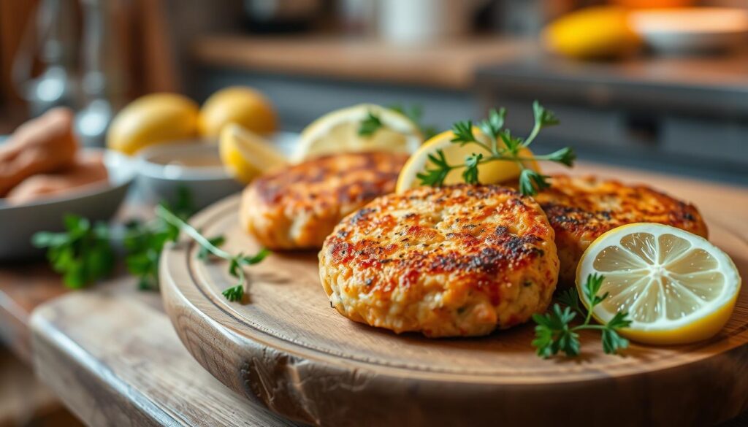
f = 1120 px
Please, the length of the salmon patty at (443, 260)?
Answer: Estimated 8.7 cm.
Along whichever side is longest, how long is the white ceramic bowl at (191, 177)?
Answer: Roughly 8.7 cm.
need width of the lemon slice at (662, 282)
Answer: Just about 5.7 cm.
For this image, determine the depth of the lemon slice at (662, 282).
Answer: It's about 40.3 cm away.
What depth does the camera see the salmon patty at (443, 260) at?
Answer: Looks like 41.1 cm.
